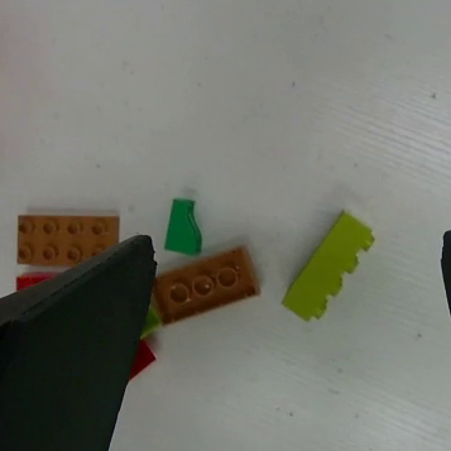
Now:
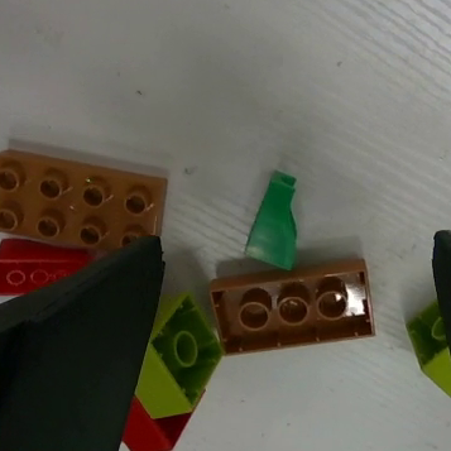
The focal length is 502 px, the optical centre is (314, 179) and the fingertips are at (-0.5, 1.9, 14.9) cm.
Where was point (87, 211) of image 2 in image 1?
[71, 241]
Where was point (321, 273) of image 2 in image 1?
[220, 259]
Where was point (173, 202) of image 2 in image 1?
[124, 231]
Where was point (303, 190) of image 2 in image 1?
[202, 206]
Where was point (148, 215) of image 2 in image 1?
[107, 238]
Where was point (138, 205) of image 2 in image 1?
[99, 231]
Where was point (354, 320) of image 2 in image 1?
[243, 286]
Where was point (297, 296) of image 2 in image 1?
[205, 276]
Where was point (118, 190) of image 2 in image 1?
[87, 225]
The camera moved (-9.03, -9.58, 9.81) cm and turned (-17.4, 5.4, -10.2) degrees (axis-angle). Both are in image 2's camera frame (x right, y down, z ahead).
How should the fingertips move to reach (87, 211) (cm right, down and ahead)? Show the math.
Same point in image 1: (71, 241)
Lens distortion: small
Corrected for the turn = (71, 241) rotated by (17.4, -5.4, 10.2) degrees = (9, 35)
Parallax in y = 35 - 211 = -176 px
Pixels from centre = 35 - 179 = -144 px
Depth = (focal length * move down - pixels from centre * move ahead) / parallax = (502 * (-9.58) - (-144) * 9.81) / (-176) = (-4809.16 - (-1412.64)) / (-176) = -3396.52 / (-176) = 19.3 cm
Right of the camera = (x - centre x) * depth / focal length = (87 - 314) * 19.3 / 502 = -8.7 cm
Down from the camera = (y - centre y) * depth / focal length = (211 - 179) * 19.3 / 502 = 1.2 cm
From the fingertips = (right, down, depth) - fingertips = (-8.7, 1.2, 19.3) - (-0.5, 1.9, 14.9) = (-8.2, -0.7, 4.4) cm
Between the fingers? no
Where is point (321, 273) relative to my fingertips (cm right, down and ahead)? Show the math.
Same point in image 1: (220, 259)
Lens distortion: small
Corrected for the turn = (220, 259) rotated by (17.4, -5.4, 10.2) degrees = (170, 83)
Parallax in y = 83 - 273 = -190 px
Pixels from centre = 83 - 179 = -96 px
Depth = (focal length * move down - pixels from centre * move ahead) / parallax = (502 * (-9.58) - (-96) * 9.81) / (-190) = (-4809.16 - (-941.76)) / (-190) = -3867.4 / (-190) = 20.4 cm
Right of the camera = (x - centre x) * depth / focal length = (321 - 314) * 20.4 / 502 = 0.3 cm
Down from the camera = (y - centre y) * depth / focal length = (273 - 179) * 20.4 / 502 = 3.8 cm
From the fingertips = (right, down, depth) - fingertips = (0.3, 3.8, 20.4) - (-0.5, 1.9, 14.9) = (0.8, 1.9, 5.5) cm
Between the fingers? no
